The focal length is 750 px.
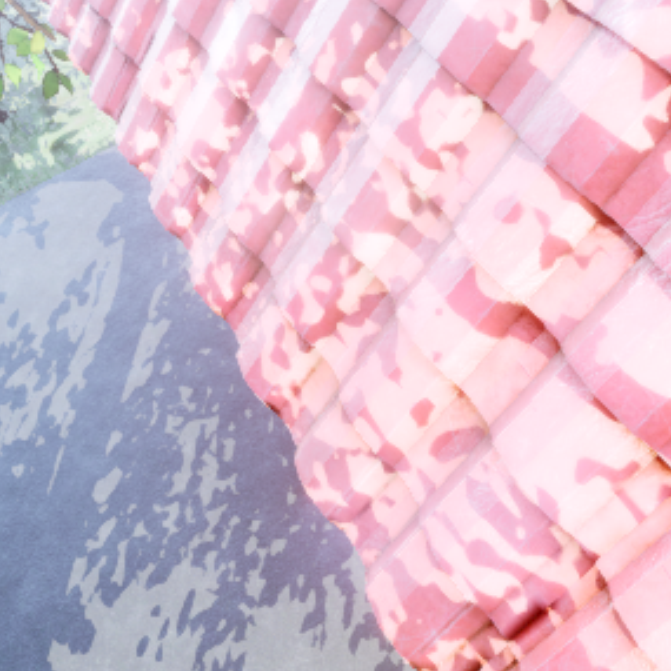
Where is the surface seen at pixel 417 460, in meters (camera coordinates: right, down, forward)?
(0.33, 0.49, 2.90)

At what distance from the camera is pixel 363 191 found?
3.10 meters

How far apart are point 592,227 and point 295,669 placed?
16.2ft

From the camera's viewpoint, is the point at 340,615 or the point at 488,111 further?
the point at 340,615

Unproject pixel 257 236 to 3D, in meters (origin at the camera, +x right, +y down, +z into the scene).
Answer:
(-0.36, -0.48, 3.71)

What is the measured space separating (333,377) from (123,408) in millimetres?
5096

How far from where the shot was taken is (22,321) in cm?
893

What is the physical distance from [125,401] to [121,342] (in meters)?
0.77

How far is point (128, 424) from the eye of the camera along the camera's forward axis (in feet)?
25.6

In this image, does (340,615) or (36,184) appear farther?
(36,184)

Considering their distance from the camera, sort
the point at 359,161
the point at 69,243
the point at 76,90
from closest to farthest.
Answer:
1. the point at 359,161
2. the point at 69,243
3. the point at 76,90

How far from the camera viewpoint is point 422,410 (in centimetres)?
285

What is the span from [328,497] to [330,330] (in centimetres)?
72

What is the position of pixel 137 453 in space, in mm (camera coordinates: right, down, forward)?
(-1921, 1173, 7585)

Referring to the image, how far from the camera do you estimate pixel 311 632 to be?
245 inches

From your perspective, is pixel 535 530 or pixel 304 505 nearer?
pixel 535 530

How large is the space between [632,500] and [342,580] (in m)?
4.52

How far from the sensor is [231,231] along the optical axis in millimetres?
3839

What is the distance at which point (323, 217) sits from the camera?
10.8 ft

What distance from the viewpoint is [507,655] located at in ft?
8.38

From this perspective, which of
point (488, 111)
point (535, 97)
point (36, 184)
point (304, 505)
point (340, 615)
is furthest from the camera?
point (36, 184)

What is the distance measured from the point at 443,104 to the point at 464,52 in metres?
0.20

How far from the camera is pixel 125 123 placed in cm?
477
